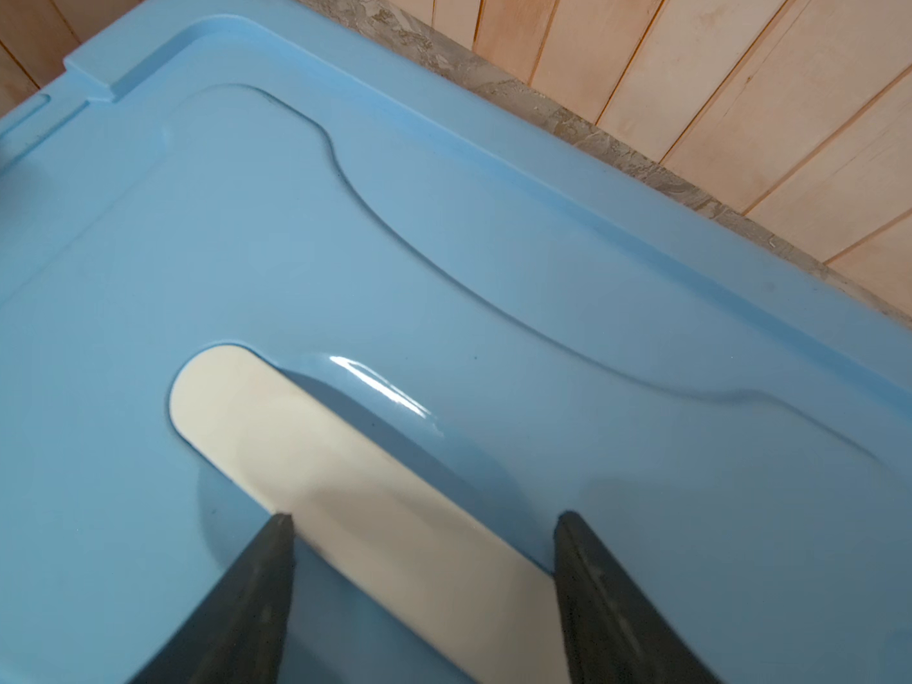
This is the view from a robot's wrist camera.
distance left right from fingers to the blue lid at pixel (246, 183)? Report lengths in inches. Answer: 2.1 inches to the left
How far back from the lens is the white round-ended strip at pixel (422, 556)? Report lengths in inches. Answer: 3.7 inches
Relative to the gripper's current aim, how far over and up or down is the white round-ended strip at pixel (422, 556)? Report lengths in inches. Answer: 0.0 inches to the right, 0.1 inches down
